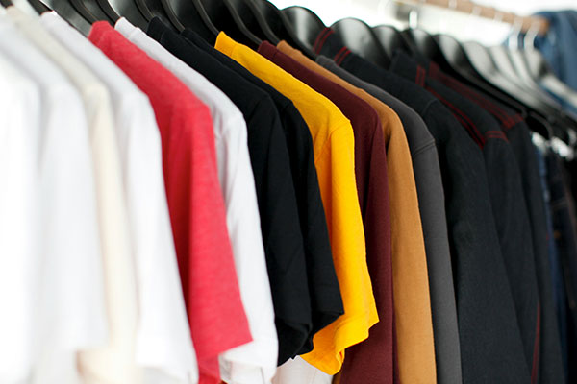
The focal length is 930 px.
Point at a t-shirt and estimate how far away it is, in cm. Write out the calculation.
Position in the image: (144, 216)
Edges: (55, 14), (179, 380)
Span in pixels = sqrt((179 - 55)^2 + (380 - 14)^2) = 386 px
Real span: about 39.4 cm
Depth = focal length * real span / span in pixels = 930 * 39.4 / 386 = 94.9 cm
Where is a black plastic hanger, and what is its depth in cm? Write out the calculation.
Position in the image: (468, 71)
Edges: (434, 37), (525, 116)
Span in pixels = sqrt((525 - 434)^2 + (116 - 37)^2) = 121 px
Real span: about 21.6 cm
Depth = focal length * real span / span in pixels = 930 * 21.6 / 121 = 166.0 cm
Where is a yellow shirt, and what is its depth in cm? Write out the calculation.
Position in the image: (333, 203)
Edges: (252, 50), (359, 341)
Span in pixels = sqrt((359 - 252)^2 + (341 - 50)^2) = 310 px
Real span: about 37.5 cm
Depth = focal length * real span / span in pixels = 930 * 37.5 / 310 = 112.5 cm
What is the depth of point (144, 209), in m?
0.95
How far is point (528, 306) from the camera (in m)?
1.40
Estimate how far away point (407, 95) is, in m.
1.34
